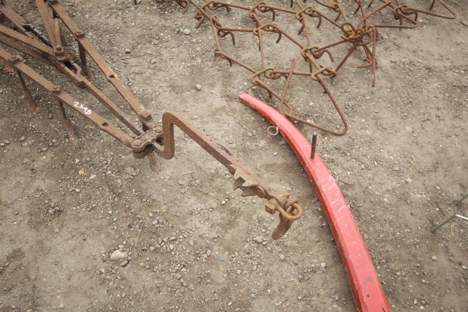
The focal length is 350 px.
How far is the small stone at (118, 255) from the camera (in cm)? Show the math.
Endpoints: (109, 258), (127, 255)
Physical span: about 14.5 cm
Span in the image = sqrt((127 - 109)^2 + (258 - 255)^2) = 18 px
Depth = focal length * physical span / span in the image = 350 * 14.5 / 18 = 281.9 cm
